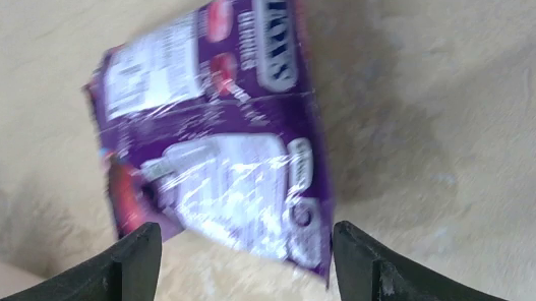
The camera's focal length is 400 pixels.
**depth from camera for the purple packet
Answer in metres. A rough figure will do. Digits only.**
0.18

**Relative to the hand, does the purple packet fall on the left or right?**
left

